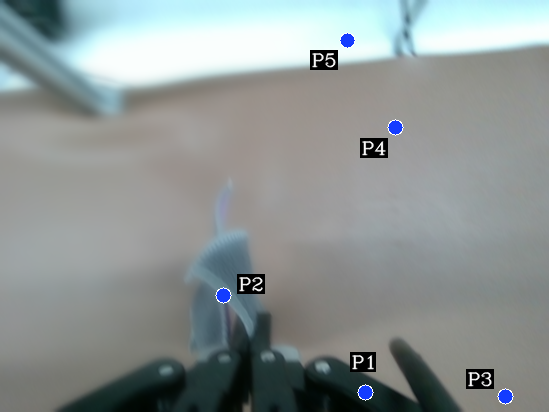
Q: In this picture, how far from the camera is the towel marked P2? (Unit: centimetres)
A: 14.7
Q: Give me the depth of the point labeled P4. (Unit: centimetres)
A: 47.8
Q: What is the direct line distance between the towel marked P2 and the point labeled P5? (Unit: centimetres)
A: 46.9
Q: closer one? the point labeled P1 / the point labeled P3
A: point labeled P1
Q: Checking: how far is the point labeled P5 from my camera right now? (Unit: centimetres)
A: 49.4
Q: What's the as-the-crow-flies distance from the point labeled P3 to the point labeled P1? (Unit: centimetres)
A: 47.6
